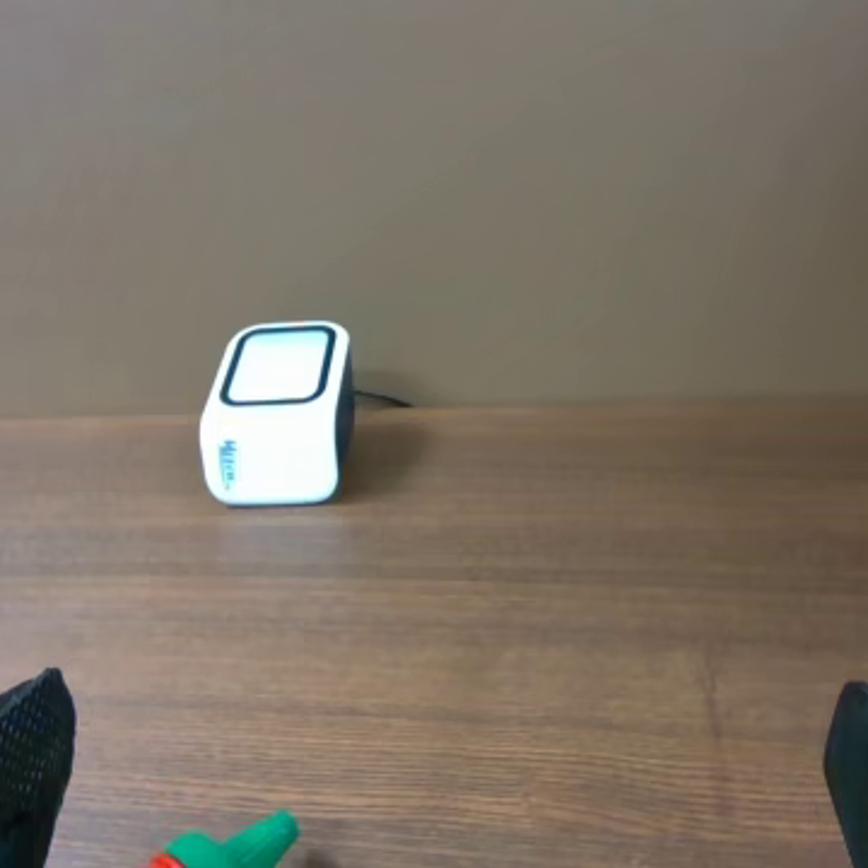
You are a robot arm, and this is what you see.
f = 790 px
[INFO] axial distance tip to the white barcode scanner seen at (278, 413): 39 cm.
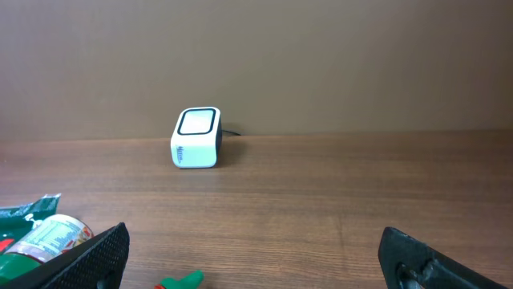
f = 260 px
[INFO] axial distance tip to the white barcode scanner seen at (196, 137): 39 cm.
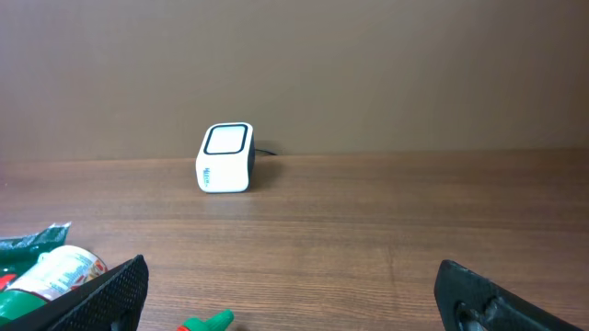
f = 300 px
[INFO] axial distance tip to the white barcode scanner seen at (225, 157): 39 cm.
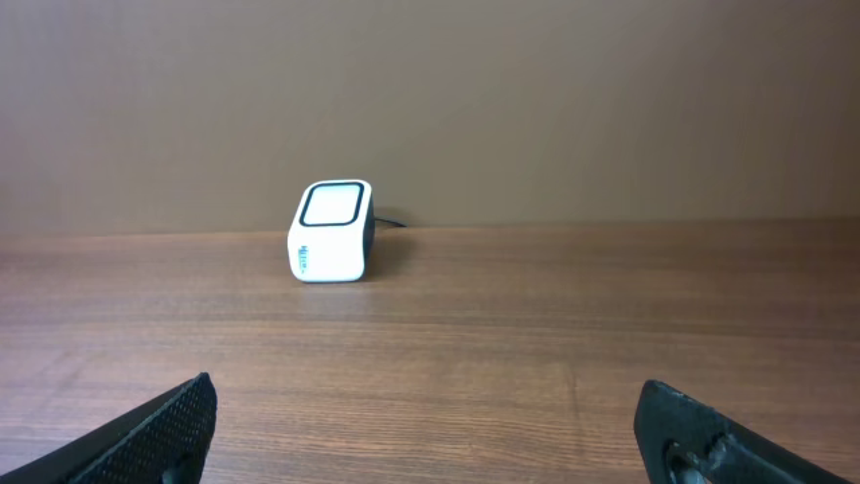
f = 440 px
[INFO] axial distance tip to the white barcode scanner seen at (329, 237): 38 cm.
